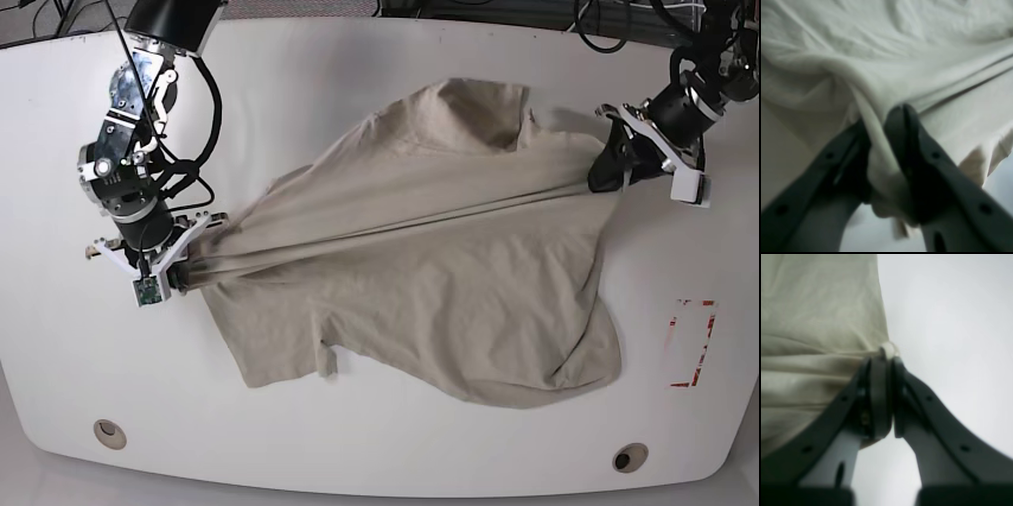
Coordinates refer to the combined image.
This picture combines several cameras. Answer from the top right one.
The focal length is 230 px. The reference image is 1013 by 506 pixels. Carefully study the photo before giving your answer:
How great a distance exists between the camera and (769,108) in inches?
8.66

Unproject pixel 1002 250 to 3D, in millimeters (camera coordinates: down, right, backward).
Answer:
(27, 25, -50)

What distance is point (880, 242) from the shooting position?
0.225m

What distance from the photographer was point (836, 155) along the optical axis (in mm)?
86

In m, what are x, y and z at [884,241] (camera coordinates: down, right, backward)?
(0.114, -0.002, -0.227)

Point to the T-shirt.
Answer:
(874, 53)

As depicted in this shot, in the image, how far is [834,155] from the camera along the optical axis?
86 mm

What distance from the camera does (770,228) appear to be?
2.19 inches

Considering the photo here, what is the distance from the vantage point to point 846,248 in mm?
212

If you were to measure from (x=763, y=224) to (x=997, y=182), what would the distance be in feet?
1.108

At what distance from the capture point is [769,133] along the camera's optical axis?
8.58 inches

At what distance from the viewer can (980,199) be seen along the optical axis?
0.066m
